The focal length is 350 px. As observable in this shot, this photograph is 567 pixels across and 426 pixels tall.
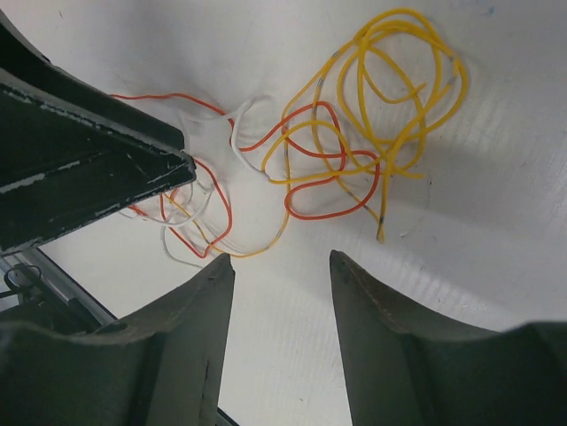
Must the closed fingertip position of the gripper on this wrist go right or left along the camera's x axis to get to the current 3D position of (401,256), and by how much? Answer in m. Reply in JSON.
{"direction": "right", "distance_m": 0.057}

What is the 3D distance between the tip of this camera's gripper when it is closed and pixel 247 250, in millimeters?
76

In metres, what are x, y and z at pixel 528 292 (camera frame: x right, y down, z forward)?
(0.098, 0.030, 0.137)

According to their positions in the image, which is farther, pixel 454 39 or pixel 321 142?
pixel 321 142

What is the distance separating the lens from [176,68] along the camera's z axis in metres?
0.220

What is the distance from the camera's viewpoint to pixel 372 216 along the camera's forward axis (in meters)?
0.168

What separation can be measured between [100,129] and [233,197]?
0.309ft

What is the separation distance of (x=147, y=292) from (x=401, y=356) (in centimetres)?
28.7

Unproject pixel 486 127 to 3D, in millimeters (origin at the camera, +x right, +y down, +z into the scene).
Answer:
(78, -35, 132)

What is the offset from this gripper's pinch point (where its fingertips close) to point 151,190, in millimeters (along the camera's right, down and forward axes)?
(-57, -30, 3)

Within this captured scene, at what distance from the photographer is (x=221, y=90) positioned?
0.204 metres

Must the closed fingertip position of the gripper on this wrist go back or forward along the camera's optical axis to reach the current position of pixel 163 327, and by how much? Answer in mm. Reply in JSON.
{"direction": "back", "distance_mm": 76}

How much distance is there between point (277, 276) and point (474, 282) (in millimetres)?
108

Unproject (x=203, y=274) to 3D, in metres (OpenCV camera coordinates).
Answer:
(-0.027, 0.019, 0.115)

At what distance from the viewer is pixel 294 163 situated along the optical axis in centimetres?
18.7

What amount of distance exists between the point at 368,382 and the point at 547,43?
126 mm

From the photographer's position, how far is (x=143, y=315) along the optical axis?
8.2 centimetres

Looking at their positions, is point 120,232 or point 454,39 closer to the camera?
point 454,39

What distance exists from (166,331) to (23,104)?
109 mm

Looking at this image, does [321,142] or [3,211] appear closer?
[3,211]

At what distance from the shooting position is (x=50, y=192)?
0.137 meters

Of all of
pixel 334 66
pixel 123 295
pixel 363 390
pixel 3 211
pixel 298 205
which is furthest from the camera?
pixel 123 295

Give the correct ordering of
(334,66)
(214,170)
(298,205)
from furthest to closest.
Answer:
1. (214,170)
2. (298,205)
3. (334,66)

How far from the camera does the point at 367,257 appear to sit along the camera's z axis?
0.574 ft

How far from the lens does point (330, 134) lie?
170 mm

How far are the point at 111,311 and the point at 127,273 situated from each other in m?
0.071

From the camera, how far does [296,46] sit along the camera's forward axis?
0.558 feet
